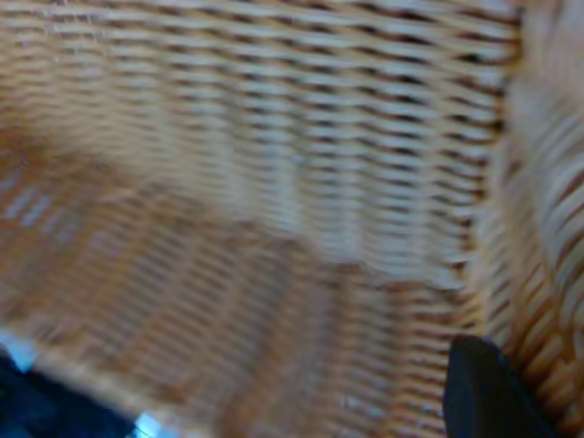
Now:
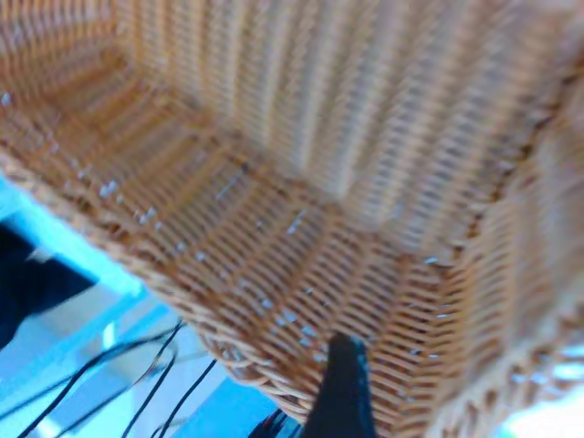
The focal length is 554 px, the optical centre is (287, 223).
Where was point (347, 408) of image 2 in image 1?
on the gripper
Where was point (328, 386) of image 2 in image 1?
on the gripper
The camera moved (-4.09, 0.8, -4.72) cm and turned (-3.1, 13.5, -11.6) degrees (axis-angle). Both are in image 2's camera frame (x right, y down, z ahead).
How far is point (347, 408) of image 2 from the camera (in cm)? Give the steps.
In image 1: it moves with the camera, so can't triangulate
Depth by eye ~ 9.4 cm
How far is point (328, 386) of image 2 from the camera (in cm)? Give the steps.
In image 1: it moves with the camera, so can't triangulate
Depth by eye ~ 9.9 cm
